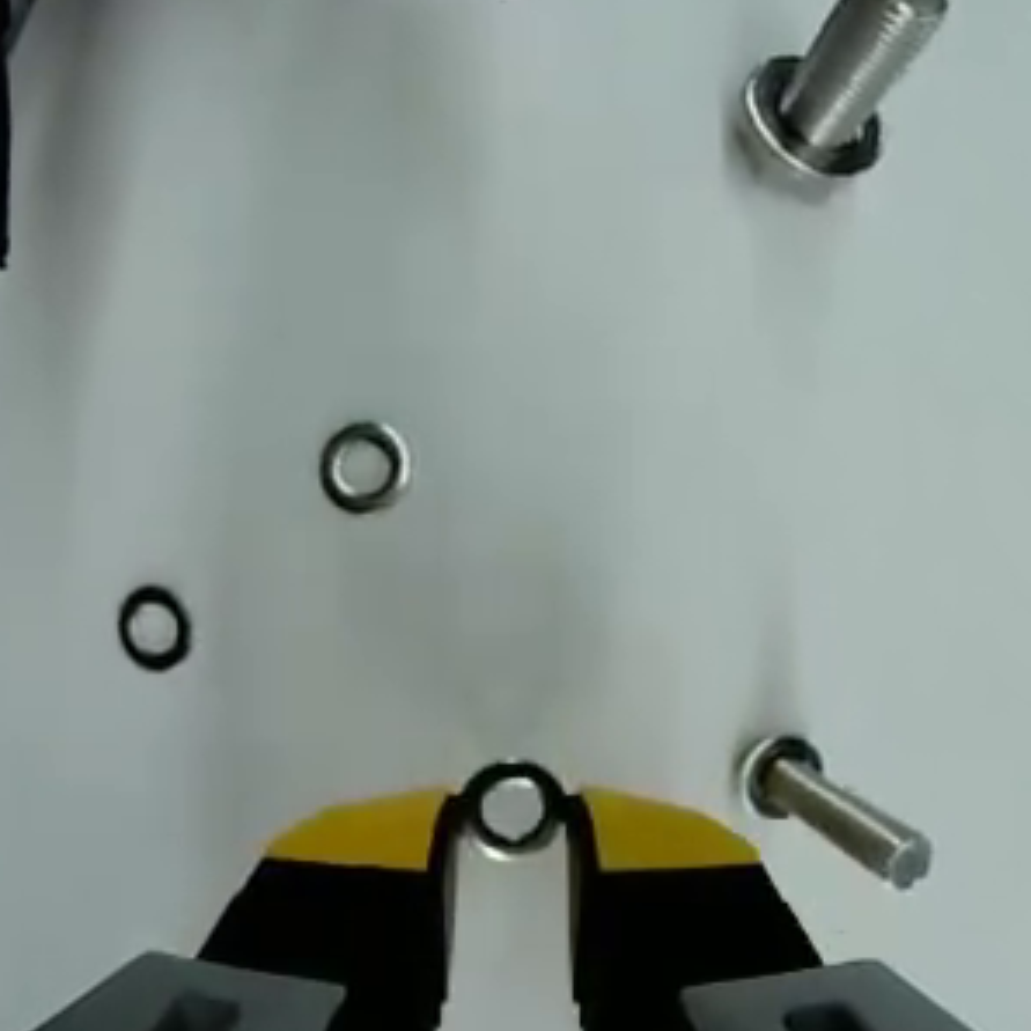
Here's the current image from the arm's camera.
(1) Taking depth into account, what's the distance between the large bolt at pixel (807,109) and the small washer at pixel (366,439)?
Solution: 12.1 centimetres.
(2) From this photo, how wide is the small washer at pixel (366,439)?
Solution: 1.9 centimetres.
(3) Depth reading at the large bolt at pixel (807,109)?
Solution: 13.7 centimetres.
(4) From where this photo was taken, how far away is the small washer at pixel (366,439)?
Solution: 15.2 centimetres.
